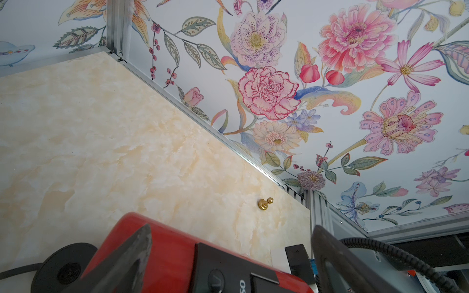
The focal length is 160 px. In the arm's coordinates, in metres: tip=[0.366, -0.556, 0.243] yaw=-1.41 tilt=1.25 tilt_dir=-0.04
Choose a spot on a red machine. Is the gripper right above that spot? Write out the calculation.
Red machine: pixel (189, 266)
Spot straight below the gripper: (208, 248)
Offset right in the picture ≈ -0.012 m
Offset up in the picture ≈ -0.010 m
Picture right, in the arm's axes = (cos(yaw), sin(yaw)) = (cos(-1.41), sin(-1.41)) = (0.160, -0.987)
Picture up, in the arm's axes = (-sin(yaw), cos(yaw)) = (0.987, 0.160)
Move = offset right · picture right + offset up · picture up = -0.012 · (0.160, -0.987) + (-0.010) · (0.987, 0.160) = (-0.012, 0.010) m
Target = tip + move = (0.366, -0.556) + (-0.012, 0.010) = (0.354, -0.546) m
Distance to move = √((-0.012)² + 0.010²) = 0.016 m
Lined up (within 0.02 m)? 0.016 < 0.02, so yes
